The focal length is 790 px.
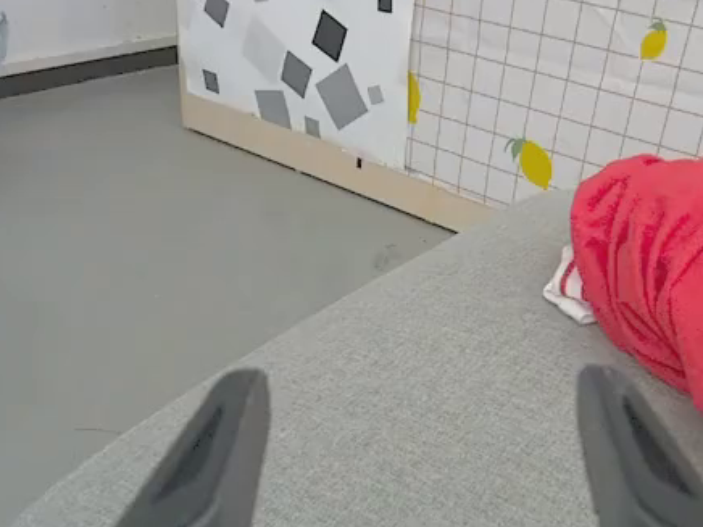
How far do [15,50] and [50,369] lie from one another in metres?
1.075

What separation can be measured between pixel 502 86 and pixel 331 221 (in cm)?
38.4

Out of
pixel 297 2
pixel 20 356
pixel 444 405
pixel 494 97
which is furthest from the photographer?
pixel 297 2

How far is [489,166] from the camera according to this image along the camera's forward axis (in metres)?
1.222

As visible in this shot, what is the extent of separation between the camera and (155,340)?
1058 mm

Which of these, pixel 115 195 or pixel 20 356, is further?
pixel 115 195

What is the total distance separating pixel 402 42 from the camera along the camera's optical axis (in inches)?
48.96

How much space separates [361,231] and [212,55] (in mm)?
470

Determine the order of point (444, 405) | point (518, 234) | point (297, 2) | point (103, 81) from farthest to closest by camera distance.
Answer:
point (103, 81), point (297, 2), point (518, 234), point (444, 405)

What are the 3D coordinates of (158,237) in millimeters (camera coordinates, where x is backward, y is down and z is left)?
(-1322, -42, 316)

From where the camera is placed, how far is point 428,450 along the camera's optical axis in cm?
30.4

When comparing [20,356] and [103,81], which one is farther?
[103,81]

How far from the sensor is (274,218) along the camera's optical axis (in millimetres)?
1392

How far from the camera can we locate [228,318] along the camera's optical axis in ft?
3.638

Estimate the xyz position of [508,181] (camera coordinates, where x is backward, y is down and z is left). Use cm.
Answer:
(-120.5, -12.6, -23.9)

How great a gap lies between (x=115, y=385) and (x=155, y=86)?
122.9 cm

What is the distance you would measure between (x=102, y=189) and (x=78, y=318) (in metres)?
0.432

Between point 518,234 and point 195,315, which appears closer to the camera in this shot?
point 518,234

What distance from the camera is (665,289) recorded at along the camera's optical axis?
12.50 inches

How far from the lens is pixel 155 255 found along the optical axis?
1.262 metres

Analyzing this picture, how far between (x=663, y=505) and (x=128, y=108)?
1.914m

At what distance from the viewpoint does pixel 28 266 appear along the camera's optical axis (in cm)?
122.8

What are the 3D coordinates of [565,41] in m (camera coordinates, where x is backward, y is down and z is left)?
(-1.076, -0.300, -0.288)
